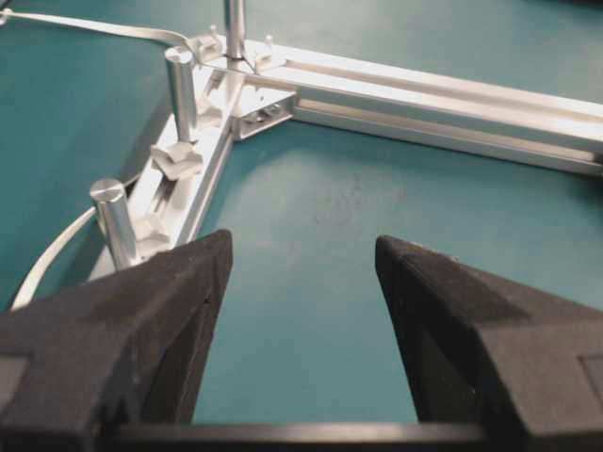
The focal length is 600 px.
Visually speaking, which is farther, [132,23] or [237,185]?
[132,23]

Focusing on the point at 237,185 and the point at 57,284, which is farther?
the point at 237,185

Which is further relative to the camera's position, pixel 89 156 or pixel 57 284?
pixel 89 156

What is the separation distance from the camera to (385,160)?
0.341 meters

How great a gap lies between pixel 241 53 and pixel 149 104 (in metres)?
0.064

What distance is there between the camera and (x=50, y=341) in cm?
9.3

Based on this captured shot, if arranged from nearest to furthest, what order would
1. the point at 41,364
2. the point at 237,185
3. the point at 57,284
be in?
the point at 41,364 → the point at 57,284 → the point at 237,185

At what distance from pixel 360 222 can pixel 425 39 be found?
0.170 m

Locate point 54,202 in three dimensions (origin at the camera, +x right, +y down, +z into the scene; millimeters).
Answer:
(-121, -10, 305)

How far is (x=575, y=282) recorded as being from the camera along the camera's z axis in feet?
0.985

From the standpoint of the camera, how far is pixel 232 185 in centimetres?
32.1

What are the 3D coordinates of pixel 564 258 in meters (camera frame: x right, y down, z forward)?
(0.141, 0.019, 0.308)

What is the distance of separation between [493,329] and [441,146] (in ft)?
0.891

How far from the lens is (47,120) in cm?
33.9

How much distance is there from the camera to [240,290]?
0.928ft

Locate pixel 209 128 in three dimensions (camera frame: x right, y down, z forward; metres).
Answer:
(-0.041, -0.048, 0.305)

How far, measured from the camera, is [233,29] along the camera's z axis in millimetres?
318

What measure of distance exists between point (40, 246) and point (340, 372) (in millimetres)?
155

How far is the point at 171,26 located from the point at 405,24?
0.530 feet

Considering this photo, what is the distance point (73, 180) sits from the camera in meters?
0.314

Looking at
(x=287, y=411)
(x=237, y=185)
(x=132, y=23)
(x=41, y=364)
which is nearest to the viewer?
(x=41, y=364)

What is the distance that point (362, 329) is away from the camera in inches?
10.85
